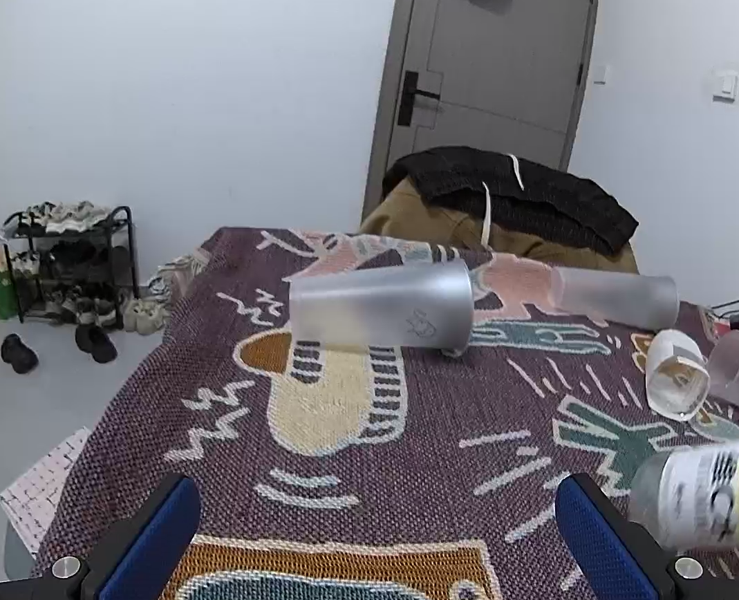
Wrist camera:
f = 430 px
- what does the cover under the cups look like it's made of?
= it looks like thick woven fabric.
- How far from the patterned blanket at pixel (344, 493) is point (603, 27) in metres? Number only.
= 2.037
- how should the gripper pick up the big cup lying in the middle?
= gently, across its narrower end
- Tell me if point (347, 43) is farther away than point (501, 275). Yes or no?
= yes
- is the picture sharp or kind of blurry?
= it's a bit soft and grainy, but things are still easy to make out.
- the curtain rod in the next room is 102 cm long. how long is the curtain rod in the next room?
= it's 102 cm long.
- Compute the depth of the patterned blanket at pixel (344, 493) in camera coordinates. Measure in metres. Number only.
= 0.225
